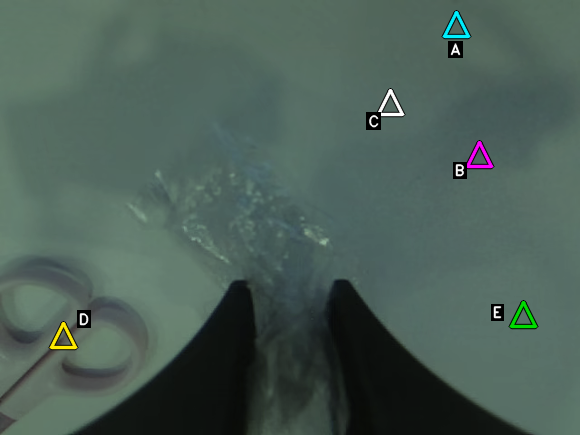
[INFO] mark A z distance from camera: 12.3 cm
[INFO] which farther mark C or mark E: Mark E
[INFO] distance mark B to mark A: 3.9 cm
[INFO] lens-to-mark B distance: 13.7 cm
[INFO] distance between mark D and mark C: 12.5 cm
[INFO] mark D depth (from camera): 14.3 cm
